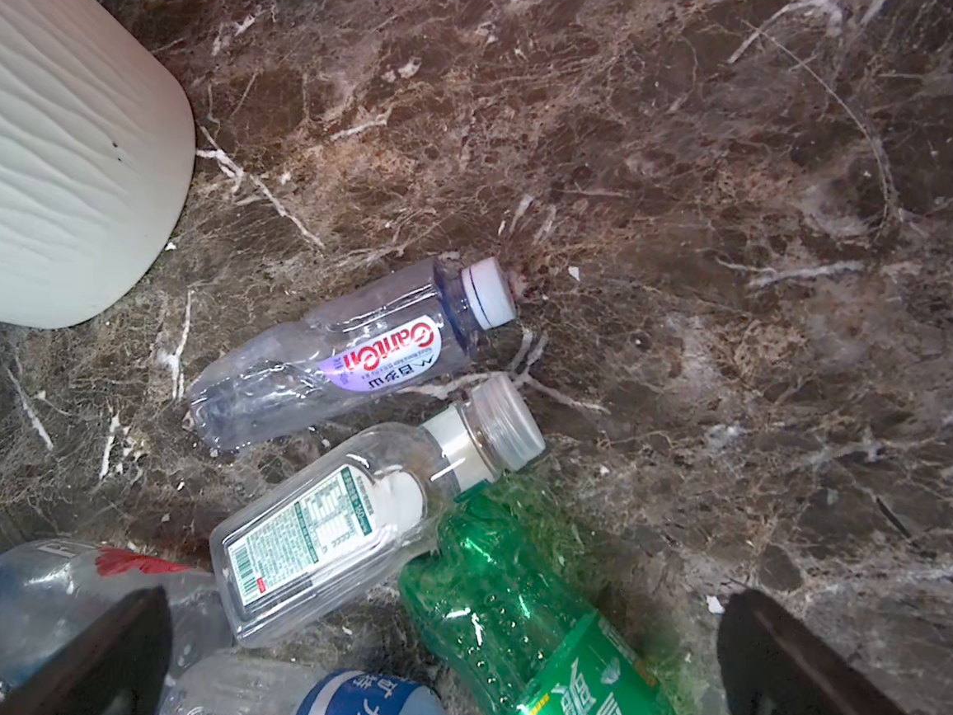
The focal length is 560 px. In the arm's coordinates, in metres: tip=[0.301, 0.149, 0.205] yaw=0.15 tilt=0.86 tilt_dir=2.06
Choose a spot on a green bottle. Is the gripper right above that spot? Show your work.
Green bottle: pixel (520, 630)
Where the gripper would land: (580, 545)
Offset right in the picture ≈ -0.018 m
Offset up in the picture ≈ -0.026 m
Picture right, in the arm's axes = (cos(yaw), sin(yaw)) = (cos(0.15), sin(0.15)) = (0.989, 0.149)
Picture up, in the arm's axes = (-sin(yaw), cos(yaw)) = (-0.149, 0.989)
Move = offset right · picture right + offset up · picture up = -0.018 · (0.989, 0.149) + (-0.026) · (-0.149, 0.989) = (-0.014, -0.028) m
Target = tip + move = (0.301, 0.149) + (-0.014, -0.028) = (0.287, 0.121) m
Length of the move = √((-0.014)² + (-0.028)²) = 0.031 m
Lined up (within 0.02 m)? 0.031 ≥ 0.02, so no
